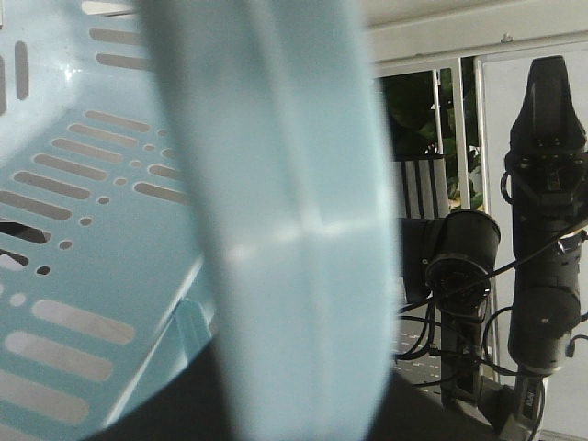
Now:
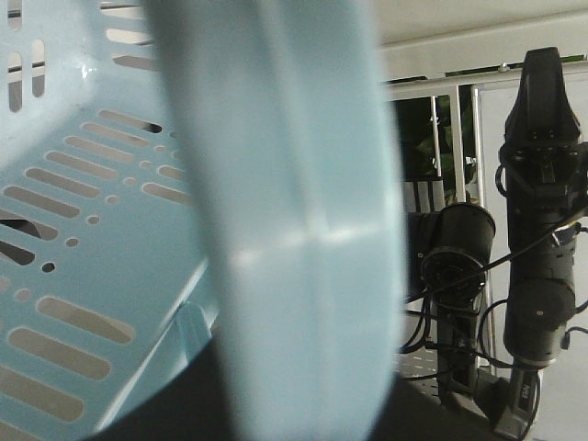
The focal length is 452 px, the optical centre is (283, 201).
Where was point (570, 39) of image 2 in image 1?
[574, 11]
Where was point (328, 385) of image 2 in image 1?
moved
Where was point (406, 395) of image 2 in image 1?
on the gripper
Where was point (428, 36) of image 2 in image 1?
[429, 13]
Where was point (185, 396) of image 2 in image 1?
on the gripper
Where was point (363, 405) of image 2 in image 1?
moved
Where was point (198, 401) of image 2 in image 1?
on the gripper
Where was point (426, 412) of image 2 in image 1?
on the gripper
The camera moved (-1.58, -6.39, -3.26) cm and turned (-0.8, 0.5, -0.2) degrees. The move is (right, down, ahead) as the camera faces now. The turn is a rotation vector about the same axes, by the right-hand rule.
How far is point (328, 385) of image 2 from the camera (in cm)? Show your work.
In image 1: it moved, so can't triangulate
Depth ≈ 6.2 cm
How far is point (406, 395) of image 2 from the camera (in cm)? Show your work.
In image 1: it moves with the camera, so can't triangulate
Depth ≈ 7.3 cm
